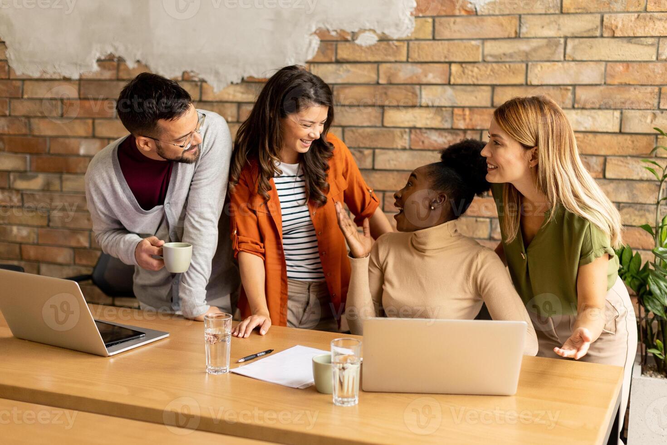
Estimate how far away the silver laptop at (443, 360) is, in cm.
119.1
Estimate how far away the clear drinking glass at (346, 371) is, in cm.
116.6
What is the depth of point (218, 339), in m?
1.336
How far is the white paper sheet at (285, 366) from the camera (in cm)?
135.7
